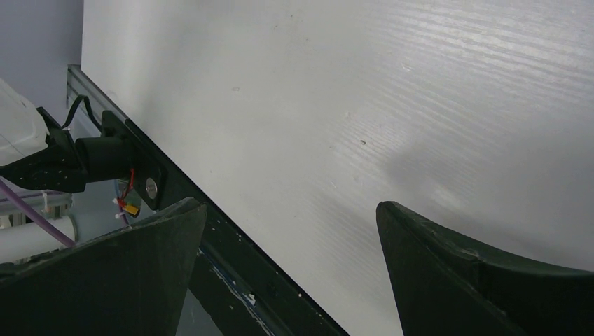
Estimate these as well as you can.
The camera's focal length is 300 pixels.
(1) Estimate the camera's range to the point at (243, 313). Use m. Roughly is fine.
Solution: about 0.32 m
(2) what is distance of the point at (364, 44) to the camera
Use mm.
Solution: about 205 mm
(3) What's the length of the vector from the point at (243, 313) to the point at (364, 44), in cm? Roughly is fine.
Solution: about 29 cm
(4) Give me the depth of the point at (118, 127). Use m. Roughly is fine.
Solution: about 0.46 m
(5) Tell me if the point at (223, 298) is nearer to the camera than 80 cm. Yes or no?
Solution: yes
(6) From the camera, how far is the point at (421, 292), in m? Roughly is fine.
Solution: about 0.10 m
